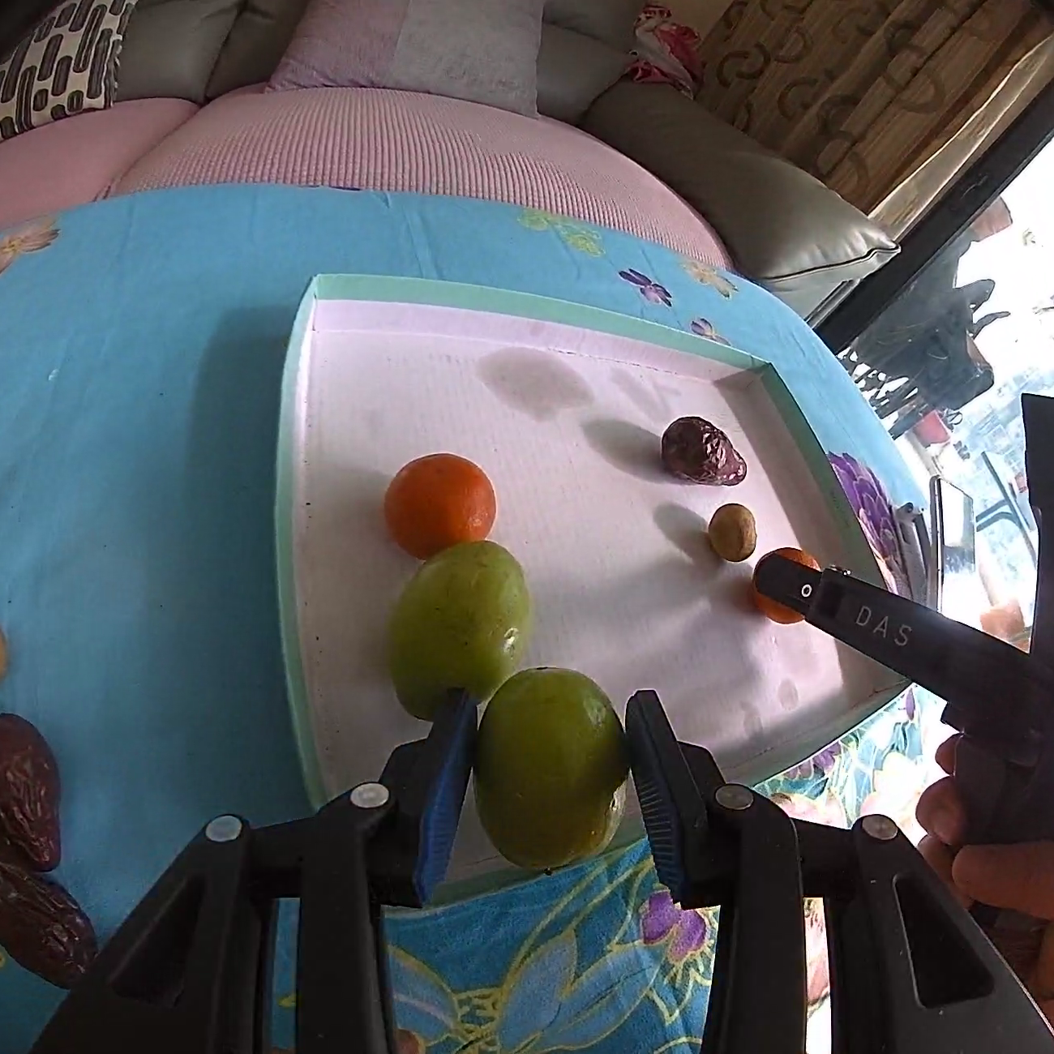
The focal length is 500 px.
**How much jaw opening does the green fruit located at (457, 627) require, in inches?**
Around 1.6 inches across.

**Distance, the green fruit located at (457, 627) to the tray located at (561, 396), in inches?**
About 6.1 inches, straight-line.

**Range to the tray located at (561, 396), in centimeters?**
Close to 23.7 centimeters.

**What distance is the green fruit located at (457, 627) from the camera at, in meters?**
It's about 0.125 meters away.

